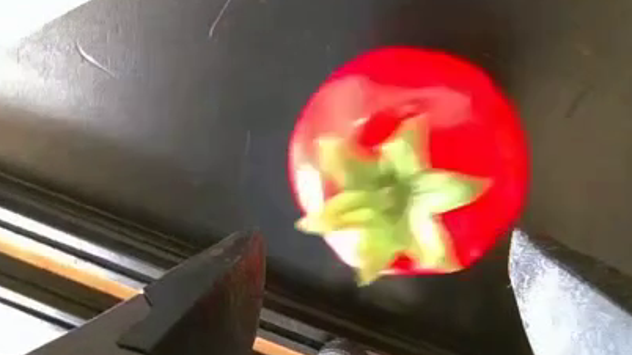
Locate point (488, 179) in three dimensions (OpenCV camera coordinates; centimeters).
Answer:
(4.3, 0.1, 12.5)

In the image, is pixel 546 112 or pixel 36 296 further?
pixel 36 296

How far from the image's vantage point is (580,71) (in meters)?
0.16

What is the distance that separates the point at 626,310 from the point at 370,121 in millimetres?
74

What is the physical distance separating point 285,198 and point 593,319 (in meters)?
0.15

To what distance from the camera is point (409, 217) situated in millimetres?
125

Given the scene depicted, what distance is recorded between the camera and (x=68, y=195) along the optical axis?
251 mm

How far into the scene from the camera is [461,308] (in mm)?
220

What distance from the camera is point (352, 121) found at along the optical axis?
0.423ft

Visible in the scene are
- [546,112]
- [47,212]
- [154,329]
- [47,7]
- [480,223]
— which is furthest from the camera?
[47,212]

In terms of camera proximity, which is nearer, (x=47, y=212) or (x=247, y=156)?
(x=247, y=156)

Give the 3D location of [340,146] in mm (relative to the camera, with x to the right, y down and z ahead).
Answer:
(6, -8, 126)

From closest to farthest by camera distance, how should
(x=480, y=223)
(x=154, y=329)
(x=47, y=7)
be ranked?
1. (x=154, y=329)
2. (x=480, y=223)
3. (x=47, y=7)

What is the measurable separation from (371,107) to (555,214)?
10.2 cm

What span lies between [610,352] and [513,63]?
0.12 m

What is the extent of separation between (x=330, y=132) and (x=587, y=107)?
95 mm

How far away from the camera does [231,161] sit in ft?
0.71

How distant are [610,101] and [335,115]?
0.10 metres

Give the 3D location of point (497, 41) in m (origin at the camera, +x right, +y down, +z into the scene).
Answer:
(0.060, -0.045, 0.164)

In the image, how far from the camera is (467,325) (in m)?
0.22

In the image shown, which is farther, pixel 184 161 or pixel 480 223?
pixel 184 161

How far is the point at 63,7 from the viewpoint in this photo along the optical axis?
0.669 feet

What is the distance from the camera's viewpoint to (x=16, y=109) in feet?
0.77
